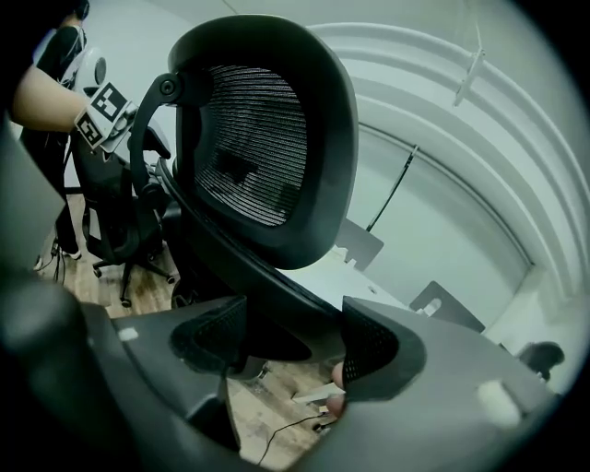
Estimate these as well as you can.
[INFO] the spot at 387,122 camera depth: 77.6 cm
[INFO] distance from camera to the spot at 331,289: 56.0 cm
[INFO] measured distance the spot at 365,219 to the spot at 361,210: 8.0 cm
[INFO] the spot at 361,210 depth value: 105.2 cm
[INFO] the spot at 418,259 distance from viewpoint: 86.1 cm
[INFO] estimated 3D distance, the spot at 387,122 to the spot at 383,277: 122.1 cm
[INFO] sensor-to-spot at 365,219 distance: 104.8 cm
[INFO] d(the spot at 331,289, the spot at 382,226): 73.8 cm
